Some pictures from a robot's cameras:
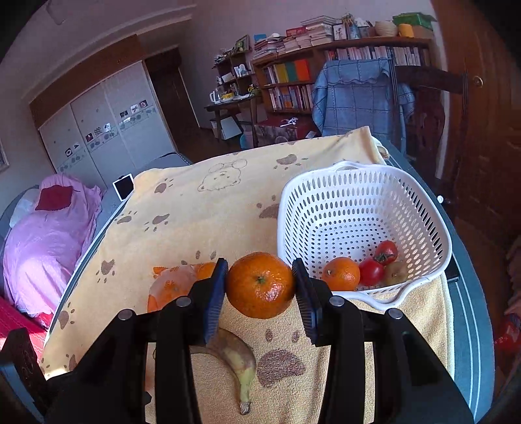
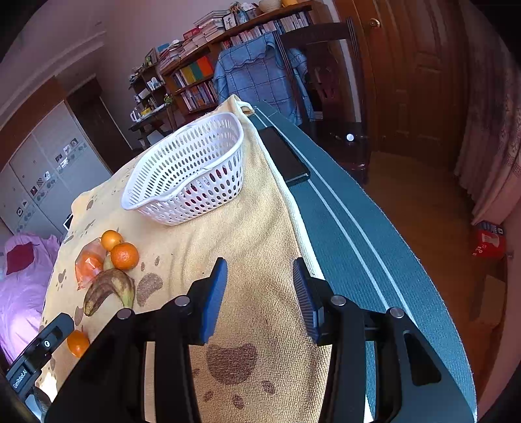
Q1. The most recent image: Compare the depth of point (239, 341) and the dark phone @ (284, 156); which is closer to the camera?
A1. Point (239, 341)

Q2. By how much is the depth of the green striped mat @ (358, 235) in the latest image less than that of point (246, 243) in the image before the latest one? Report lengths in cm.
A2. 11.1 cm

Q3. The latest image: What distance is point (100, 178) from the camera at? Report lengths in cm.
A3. Roughly 273.6 cm

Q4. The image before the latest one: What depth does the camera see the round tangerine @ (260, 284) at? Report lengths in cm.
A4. Roughly 10.0 cm

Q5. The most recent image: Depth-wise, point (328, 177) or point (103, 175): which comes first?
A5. Point (328, 177)

